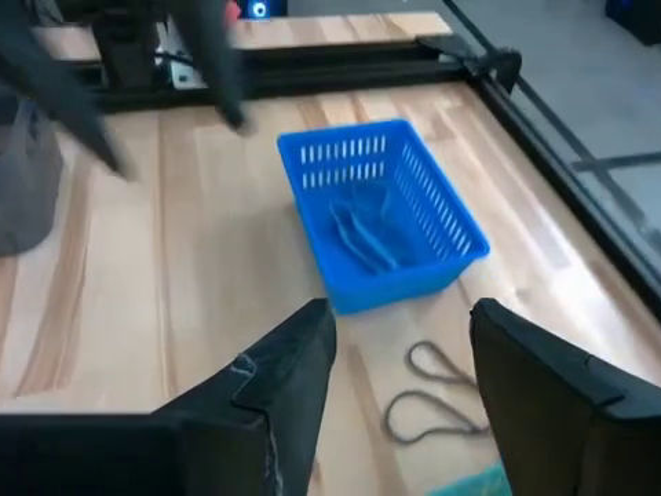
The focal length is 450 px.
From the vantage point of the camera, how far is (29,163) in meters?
0.328

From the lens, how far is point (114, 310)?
31.8cm

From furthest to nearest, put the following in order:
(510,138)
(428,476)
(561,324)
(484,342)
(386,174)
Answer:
(510,138)
(386,174)
(561,324)
(428,476)
(484,342)

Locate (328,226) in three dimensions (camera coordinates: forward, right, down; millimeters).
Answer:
(371, -1, -18)

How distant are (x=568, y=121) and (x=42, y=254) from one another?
2145 mm

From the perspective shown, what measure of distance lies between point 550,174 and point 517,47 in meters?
2.374

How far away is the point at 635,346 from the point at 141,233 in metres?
0.384

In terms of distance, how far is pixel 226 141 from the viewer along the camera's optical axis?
43.8cm

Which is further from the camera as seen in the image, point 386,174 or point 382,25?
point 382,25

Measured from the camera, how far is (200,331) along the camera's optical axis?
1.015ft

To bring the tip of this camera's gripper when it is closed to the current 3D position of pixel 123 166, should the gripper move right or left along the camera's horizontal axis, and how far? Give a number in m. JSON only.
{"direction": "left", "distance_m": 0.090}

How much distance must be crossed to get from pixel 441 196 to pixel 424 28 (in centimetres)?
38.7

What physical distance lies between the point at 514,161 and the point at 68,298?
402 mm

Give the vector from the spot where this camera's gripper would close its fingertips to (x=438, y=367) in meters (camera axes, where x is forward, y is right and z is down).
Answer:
(0.189, 0.054, 0.062)

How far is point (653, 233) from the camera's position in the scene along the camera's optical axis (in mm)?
1533

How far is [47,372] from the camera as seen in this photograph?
0.949 feet

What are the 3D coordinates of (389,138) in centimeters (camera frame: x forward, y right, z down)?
(38.1, 5.1, -9.4)

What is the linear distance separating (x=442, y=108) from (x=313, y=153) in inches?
7.88

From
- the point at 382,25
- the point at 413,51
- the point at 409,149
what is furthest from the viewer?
the point at 382,25

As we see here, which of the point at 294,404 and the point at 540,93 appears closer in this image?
the point at 294,404

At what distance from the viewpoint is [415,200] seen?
371 mm

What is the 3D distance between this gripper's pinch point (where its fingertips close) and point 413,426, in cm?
19.1

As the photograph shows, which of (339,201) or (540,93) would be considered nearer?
(339,201)

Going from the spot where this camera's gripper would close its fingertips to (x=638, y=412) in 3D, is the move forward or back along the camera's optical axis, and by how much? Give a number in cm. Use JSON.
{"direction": "back", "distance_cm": 5.3}

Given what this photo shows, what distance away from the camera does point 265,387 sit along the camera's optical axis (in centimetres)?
6.5

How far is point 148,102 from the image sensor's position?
0.457 meters

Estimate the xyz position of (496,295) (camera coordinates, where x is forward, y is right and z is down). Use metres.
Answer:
(0.335, 0.128, 0.036)
